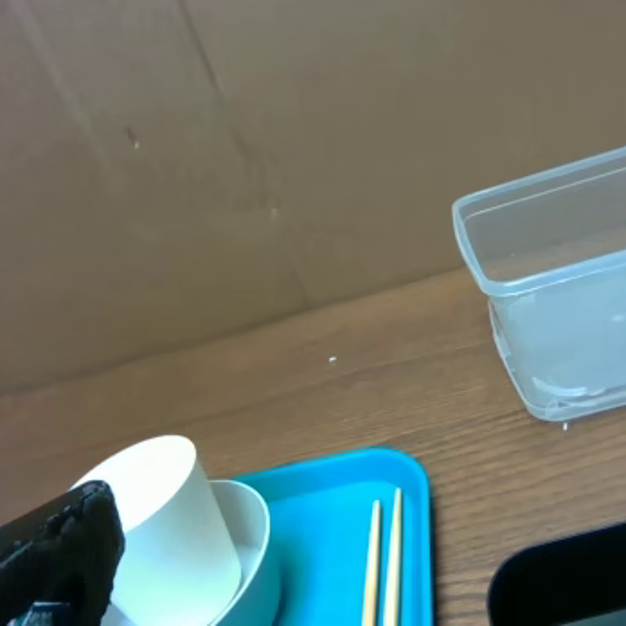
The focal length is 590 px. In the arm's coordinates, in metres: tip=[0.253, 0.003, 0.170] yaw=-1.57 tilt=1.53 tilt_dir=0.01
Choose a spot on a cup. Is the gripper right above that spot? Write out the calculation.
Cup: at (178, 569)
Where the gripper would land: below the image
Gap right in the image ≈ -0.151 m
Gap up in the image ≈ 0.120 m
Image right, in the arm's axes = (cos(yaw), sin(yaw)) = (cos(-1.57), sin(-1.57)) = (0.001, -1.000)
Image up, in the arm's axes = (-sin(yaw), cos(yaw)) = (1.000, 0.001)
Move = gap right × image right + gap up × image up = -0.151 × (0.001, -1.000) + 0.120 × (1.000, 0.001) = (0.120, 0.151) m
Target = tip + move = (0.253, 0.003) + (0.120, 0.151) = (0.373, 0.154) m
Distance to move = √(0.120² + 0.151²) = 0.193 m
Lined up (within 0.02 m)? 0.193 ≥ 0.02, so no
